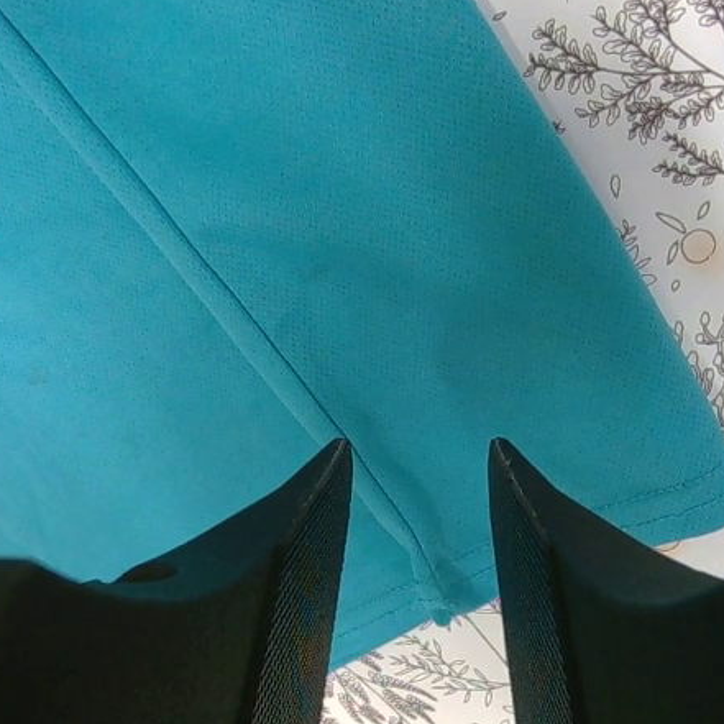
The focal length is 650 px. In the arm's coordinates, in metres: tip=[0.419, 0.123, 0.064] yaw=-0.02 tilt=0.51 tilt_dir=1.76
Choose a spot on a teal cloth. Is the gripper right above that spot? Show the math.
Teal cloth: pixel (232, 217)
Going straight down, the gripper lands at: (439, 373)
Offset right in the picture ≈ -0.060 m
Offset up in the picture ≈ 0.046 m
Picture right, in the arm's axes = (cos(yaw), sin(yaw)) = (cos(-0.02), sin(-0.02)) = (1.000, -0.020)
Picture up, in the arm's axes = (-sin(yaw), cos(yaw)) = (0.020, 1.000)
Move = offset right × picture right + offset up × picture up = -0.060 × (1.000, -0.020) + 0.046 × (0.020, 1.000) = (-0.059, 0.047) m
New position = tip + move = (0.419, 0.123) + (-0.059, 0.047) = (0.360, 0.170) m
Distance to move = √((-0.059)² + 0.047²) = 0.075 m
Lined up (within 0.02 m)? 0.075 ≥ 0.02, so no
